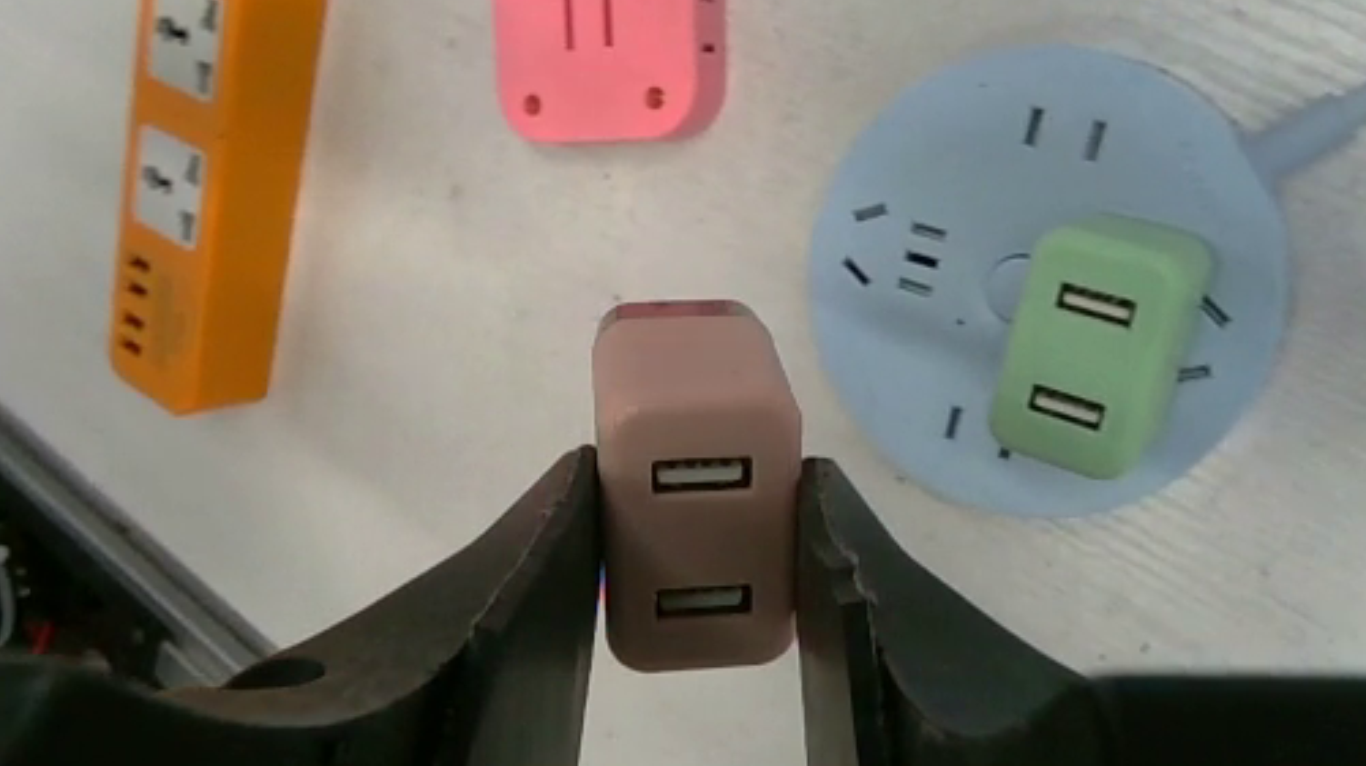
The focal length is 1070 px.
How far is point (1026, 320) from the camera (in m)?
0.182
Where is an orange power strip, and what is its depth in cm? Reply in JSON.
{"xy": [200, 162], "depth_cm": 34.1}
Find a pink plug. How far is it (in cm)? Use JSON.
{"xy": [606, 28], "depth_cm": 27.9}
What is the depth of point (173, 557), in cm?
44.2
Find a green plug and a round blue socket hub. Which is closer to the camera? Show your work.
Green plug: pixel (1100, 350), depth ≈ 17.7 cm
Round blue socket hub: pixel (925, 162), depth ≈ 23.1 cm
Depths: 17.7 < 23.1
Closer to the camera: green plug
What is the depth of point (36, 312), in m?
0.458
